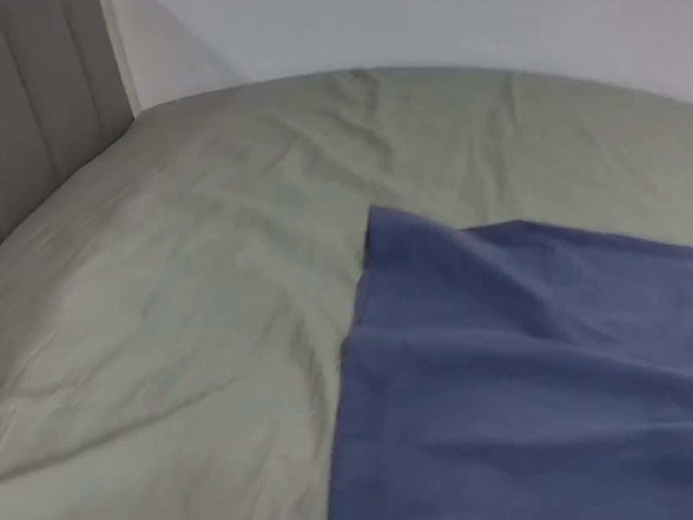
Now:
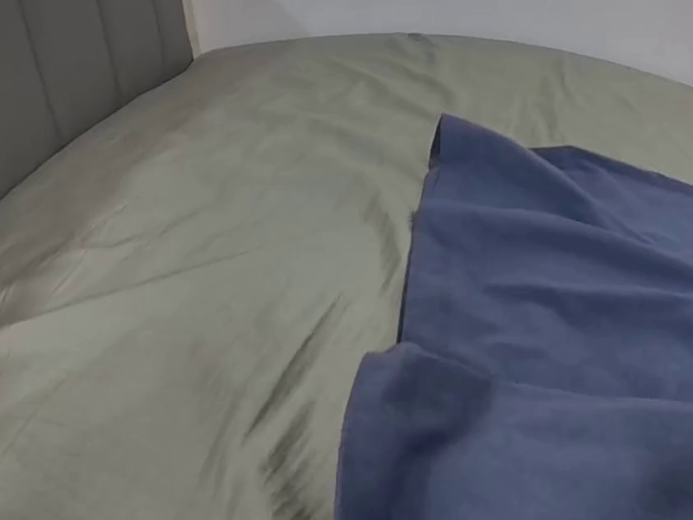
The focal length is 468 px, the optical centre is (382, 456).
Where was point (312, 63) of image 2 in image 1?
[248, 121]
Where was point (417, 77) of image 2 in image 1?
[356, 131]
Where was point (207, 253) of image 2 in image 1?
[131, 413]
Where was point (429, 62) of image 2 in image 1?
[369, 107]
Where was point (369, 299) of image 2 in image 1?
[295, 475]
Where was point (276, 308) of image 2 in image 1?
[200, 493]
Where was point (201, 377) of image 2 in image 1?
out of view
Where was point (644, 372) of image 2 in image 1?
out of view
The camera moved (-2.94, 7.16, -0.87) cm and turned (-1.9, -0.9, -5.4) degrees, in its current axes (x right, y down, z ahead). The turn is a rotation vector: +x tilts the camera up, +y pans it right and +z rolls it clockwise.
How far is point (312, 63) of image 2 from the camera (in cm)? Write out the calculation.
Same point in image 1: (248, 121)
Lens distortion: too large to triangulate
Estimated depth: about 50.2 cm
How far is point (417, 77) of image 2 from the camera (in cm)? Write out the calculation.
Same point in image 1: (356, 131)
Lens distortion: too large to triangulate
Estimated depth: about 43.8 cm
